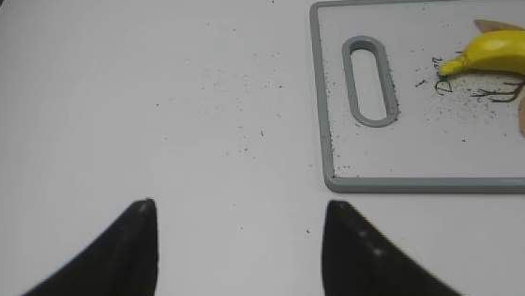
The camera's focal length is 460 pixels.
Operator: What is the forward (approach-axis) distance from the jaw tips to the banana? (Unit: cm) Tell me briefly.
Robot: I'd say 29.4cm.
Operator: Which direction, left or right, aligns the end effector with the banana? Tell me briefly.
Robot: Pretty sure it's right.
